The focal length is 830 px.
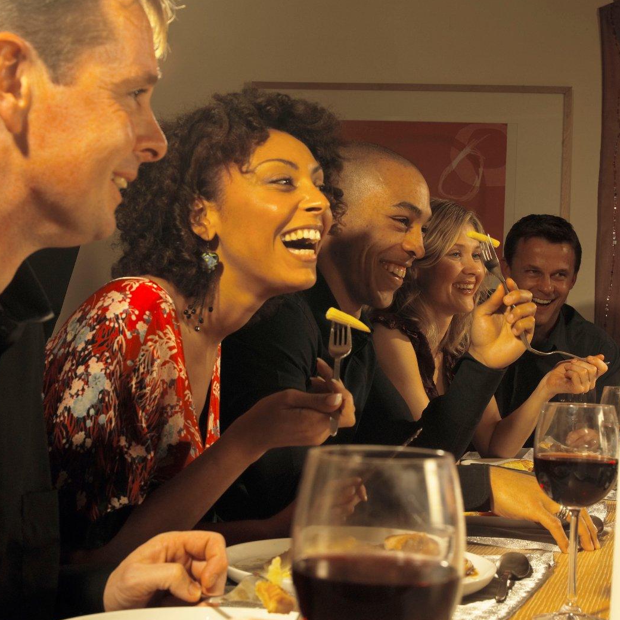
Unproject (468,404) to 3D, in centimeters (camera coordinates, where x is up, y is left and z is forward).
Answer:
(-19, -32, 170)

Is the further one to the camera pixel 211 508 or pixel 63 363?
pixel 211 508

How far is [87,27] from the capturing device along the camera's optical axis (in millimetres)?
967

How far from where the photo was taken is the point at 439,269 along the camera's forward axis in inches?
84.9

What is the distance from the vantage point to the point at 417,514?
38cm

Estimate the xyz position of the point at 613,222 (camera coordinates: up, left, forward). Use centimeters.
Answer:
(24, -83, 227)

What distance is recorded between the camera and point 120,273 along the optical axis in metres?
1.27

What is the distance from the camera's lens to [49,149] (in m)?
0.97

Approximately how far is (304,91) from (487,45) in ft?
1.74

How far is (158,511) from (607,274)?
161 cm

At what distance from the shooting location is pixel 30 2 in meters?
0.92

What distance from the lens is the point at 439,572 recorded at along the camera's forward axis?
0.38 metres

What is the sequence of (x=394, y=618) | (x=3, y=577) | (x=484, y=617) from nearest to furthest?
1. (x=394, y=618)
2. (x=484, y=617)
3. (x=3, y=577)

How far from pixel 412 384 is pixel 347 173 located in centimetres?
59

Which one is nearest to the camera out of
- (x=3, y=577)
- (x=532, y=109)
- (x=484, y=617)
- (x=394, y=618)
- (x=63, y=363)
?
(x=394, y=618)

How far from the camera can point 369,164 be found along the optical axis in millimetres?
1883

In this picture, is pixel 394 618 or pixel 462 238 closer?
pixel 394 618

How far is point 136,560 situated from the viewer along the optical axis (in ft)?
2.39

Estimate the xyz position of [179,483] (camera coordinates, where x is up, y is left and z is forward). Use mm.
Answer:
(-243, 183, 1160)

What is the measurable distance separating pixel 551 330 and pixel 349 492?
2.18m

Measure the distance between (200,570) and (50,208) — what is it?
19.7 inches

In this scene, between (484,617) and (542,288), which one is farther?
(542,288)

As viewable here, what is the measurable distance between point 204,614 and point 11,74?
0.62 m
